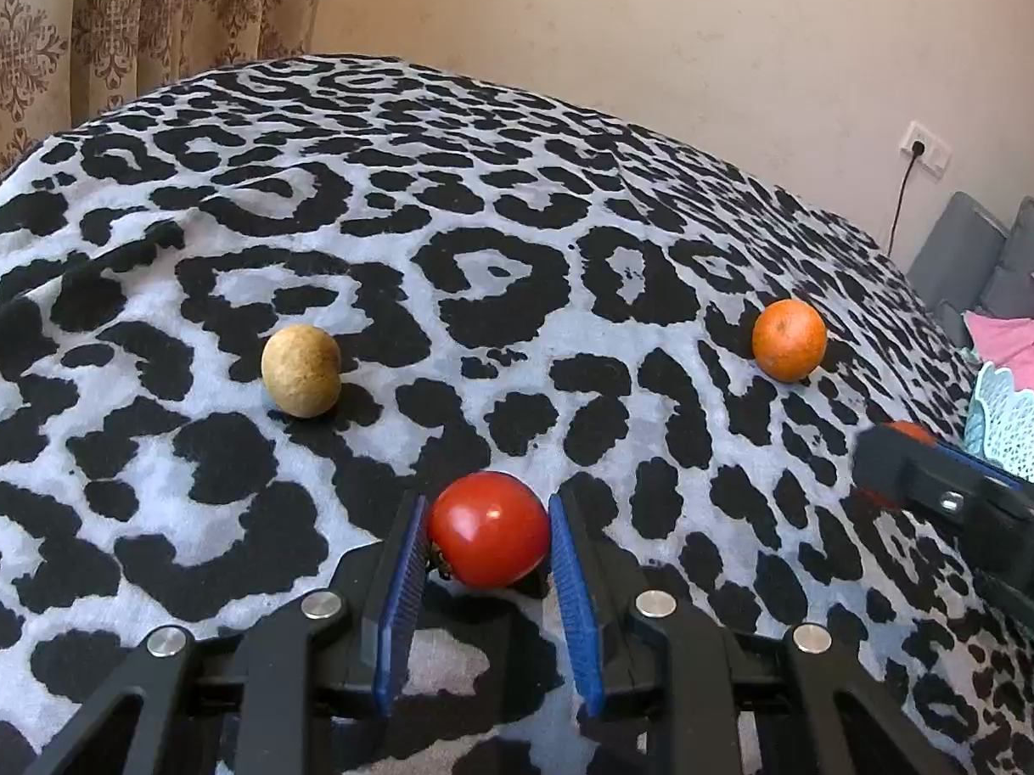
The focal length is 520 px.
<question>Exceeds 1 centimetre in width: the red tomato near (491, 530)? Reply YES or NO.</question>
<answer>YES</answer>
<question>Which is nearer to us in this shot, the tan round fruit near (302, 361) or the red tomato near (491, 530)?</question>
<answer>the red tomato</answer>
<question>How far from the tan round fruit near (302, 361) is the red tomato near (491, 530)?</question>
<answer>about 7 centimetres</answer>
